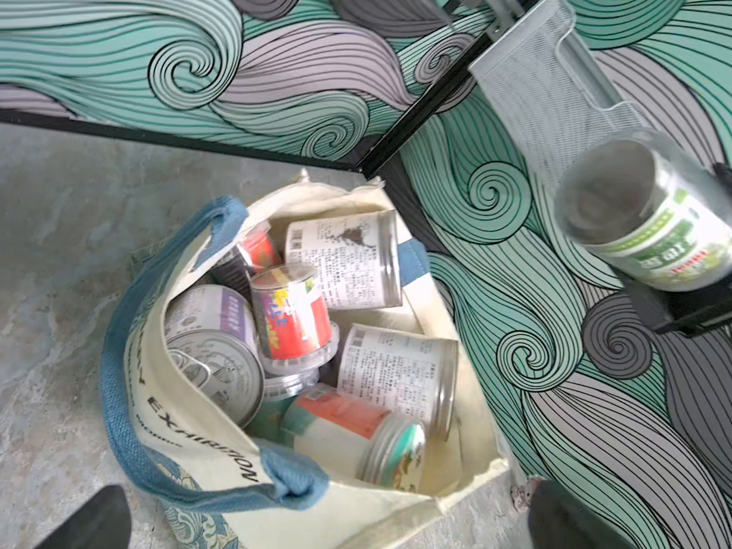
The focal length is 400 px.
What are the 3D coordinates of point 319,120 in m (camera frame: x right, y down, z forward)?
(-0.090, -0.267, 0.733)

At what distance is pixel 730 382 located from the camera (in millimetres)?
651

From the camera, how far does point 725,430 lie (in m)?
0.66

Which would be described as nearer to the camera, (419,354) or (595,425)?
(419,354)

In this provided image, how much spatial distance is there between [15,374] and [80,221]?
0.518ft

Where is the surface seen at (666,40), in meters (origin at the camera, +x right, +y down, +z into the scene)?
(0.441, -0.326, 0.636)

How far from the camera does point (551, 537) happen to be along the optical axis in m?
0.09

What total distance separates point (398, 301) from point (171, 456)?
0.21 meters

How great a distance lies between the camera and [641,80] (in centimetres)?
65.8

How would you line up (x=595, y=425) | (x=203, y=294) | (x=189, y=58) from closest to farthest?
(x=203, y=294), (x=189, y=58), (x=595, y=425)

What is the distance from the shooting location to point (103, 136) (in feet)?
1.49

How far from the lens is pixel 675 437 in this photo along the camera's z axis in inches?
27.45

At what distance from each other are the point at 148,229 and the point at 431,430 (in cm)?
36.2

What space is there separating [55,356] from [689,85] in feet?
2.82

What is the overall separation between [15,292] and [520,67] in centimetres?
73.6

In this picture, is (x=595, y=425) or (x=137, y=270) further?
(x=595, y=425)

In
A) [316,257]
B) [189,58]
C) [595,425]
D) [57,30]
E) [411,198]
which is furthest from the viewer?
[411,198]

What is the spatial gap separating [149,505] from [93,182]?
1.045 feet

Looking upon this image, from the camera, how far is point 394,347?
0.36 metres

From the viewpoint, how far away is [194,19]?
44.8 cm

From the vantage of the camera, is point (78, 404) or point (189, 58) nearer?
point (78, 404)

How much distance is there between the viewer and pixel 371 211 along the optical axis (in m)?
0.38

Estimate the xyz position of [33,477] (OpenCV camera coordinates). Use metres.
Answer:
(-0.245, 0.140, 0.274)
